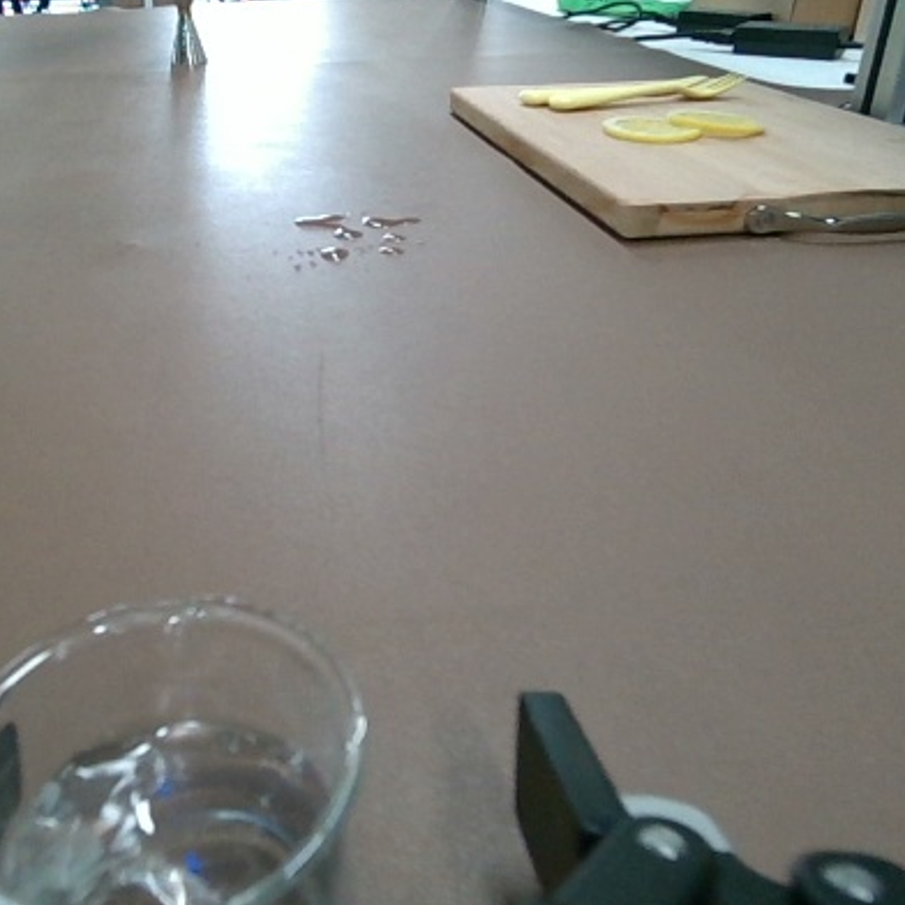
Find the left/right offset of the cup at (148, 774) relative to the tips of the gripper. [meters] The lateral move that lines the hand up with the cup at (148, 774) is 0.020 meters left.
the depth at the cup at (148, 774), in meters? The camera is separated from the cup at (148, 774) by 0.156 meters.
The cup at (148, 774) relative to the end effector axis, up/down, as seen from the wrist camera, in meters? In the gripper frame, the vertical correction needed to align with the cup at (148, 774) is 0.008 meters down.
